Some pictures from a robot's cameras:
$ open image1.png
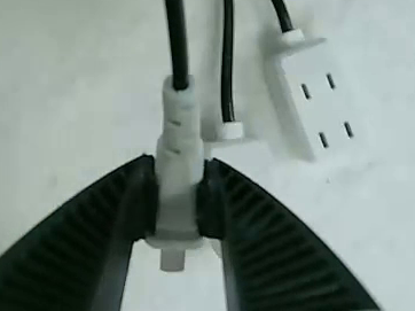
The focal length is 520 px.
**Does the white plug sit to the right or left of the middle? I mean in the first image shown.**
right

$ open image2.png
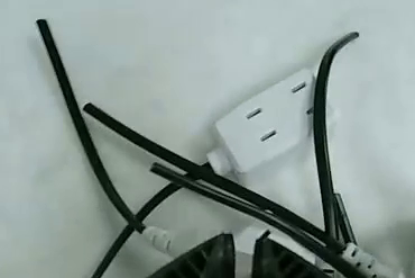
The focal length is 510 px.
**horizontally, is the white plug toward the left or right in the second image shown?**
right

